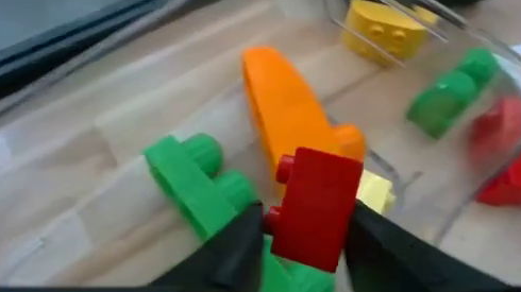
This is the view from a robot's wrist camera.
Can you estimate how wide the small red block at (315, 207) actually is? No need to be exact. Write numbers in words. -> two centimetres
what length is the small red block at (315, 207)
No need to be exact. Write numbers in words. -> three centimetres
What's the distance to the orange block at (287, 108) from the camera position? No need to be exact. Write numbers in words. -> twenty-one centimetres
